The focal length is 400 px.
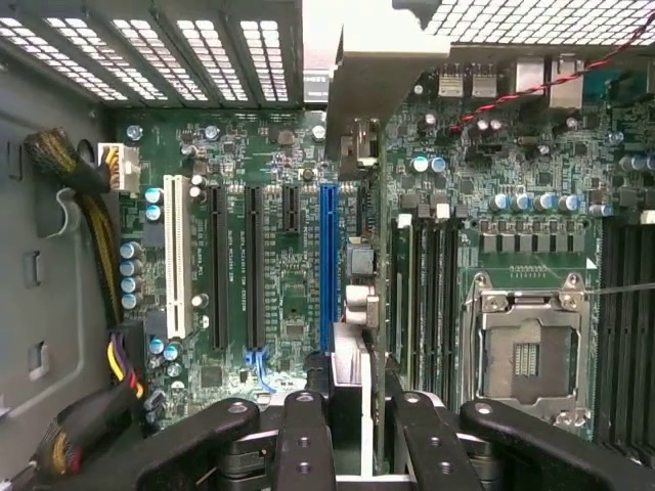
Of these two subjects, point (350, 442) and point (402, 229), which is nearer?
point (350, 442)

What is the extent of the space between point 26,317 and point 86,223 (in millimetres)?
57

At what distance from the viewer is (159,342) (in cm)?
21.8

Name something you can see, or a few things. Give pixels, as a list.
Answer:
- gpu (358, 347)

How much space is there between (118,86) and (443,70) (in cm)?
15.9

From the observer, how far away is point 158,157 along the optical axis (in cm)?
21.9

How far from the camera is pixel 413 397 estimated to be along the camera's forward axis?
4.45 inches

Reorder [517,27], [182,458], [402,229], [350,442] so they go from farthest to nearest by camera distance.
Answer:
[402,229]
[517,27]
[350,442]
[182,458]

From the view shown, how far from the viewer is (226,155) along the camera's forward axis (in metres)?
0.221

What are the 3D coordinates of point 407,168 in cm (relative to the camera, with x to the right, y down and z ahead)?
(4.6, -4.6, 22.5)

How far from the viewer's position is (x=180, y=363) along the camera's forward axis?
0.225 metres

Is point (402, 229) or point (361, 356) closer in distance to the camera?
point (361, 356)

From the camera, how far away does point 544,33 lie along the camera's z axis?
0.178 m

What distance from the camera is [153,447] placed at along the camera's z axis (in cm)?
8.5

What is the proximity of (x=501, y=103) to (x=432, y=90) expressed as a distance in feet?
0.125

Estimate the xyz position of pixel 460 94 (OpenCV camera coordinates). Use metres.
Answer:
(0.069, -0.081, 0.208)

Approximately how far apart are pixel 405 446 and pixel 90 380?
182mm

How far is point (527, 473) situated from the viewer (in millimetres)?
91
